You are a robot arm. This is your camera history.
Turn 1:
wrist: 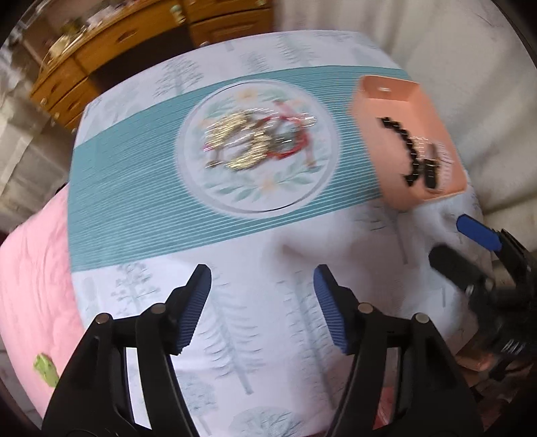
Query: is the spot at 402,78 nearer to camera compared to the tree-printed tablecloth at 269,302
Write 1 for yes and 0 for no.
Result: 0
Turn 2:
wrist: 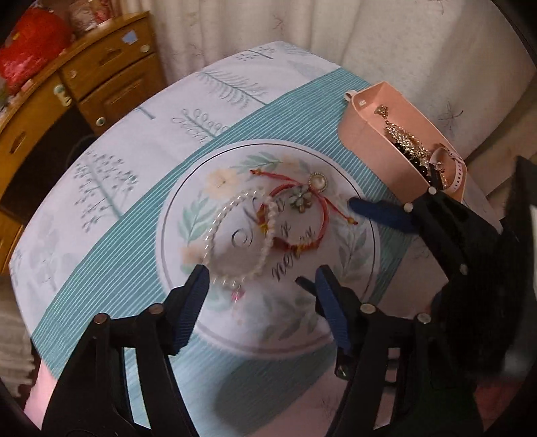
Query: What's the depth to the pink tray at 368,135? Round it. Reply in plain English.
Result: As far as I can tell, the pink tray at 368,135 is 18 centimeters from the camera.
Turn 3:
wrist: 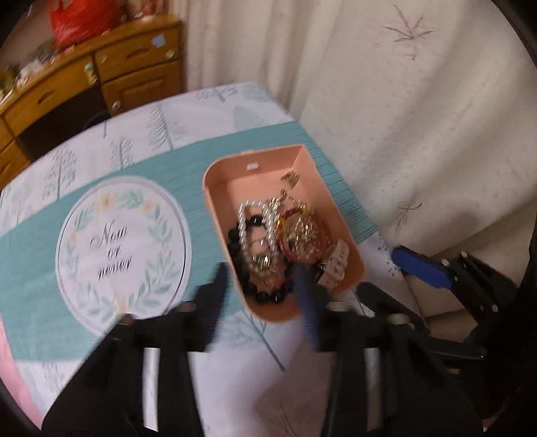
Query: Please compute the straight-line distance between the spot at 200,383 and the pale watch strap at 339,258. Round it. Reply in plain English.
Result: A straight line from the spot at 200,383 to the pale watch strap at 339,258 would be 20 centimeters long.
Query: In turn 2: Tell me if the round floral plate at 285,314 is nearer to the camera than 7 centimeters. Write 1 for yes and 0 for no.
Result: 0
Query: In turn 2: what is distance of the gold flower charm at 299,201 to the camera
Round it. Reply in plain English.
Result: The photo places the gold flower charm at 299,201 at a depth of 19 centimeters.
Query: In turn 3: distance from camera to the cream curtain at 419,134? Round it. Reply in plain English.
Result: The cream curtain at 419,134 sits 19 centimeters from the camera.
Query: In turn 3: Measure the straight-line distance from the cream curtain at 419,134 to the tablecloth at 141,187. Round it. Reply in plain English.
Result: Going straight from the cream curtain at 419,134 to the tablecloth at 141,187 covers 37 centimeters.
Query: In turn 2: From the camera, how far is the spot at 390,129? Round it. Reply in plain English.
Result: The photo places the spot at 390,129 at a depth of 22 centimeters.
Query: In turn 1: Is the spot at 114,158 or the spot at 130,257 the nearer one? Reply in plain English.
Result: Of the spot at 114,158 and the spot at 130,257, the lower depth value goes to the spot at 130,257.
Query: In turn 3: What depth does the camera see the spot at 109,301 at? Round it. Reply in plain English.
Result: Along the camera's viewing axis, the spot at 109,301 is 17 centimeters out.
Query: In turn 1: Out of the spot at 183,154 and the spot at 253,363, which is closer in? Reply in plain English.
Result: Comparing the spot at 183,154 with the spot at 253,363, the nearer to the camera is the spot at 253,363.
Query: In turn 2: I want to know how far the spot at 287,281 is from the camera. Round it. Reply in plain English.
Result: The distance between the camera and the spot at 287,281 comes out to 16 centimeters.
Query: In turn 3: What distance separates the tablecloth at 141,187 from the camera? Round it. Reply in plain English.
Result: The range from the camera to the tablecloth at 141,187 is 24 centimeters.
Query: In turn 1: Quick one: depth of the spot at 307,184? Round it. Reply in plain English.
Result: The z-distance from the camera to the spot at 307,184 is 23 centimeters.
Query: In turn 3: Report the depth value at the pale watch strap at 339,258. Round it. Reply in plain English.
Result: As far as I can tell, the pale watch strap at 339,258 is 19 centimeters from the camera.
